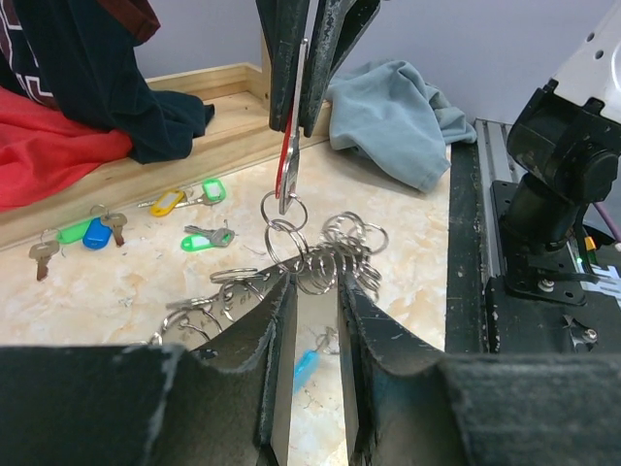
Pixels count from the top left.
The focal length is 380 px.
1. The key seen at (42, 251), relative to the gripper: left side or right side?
left
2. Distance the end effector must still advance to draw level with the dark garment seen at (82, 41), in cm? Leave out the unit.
20.6
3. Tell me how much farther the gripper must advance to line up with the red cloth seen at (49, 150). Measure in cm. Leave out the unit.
19.9
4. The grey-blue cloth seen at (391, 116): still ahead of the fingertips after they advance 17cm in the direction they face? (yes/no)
yes
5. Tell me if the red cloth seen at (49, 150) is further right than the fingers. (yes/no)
no
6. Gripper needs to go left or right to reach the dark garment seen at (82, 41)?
left
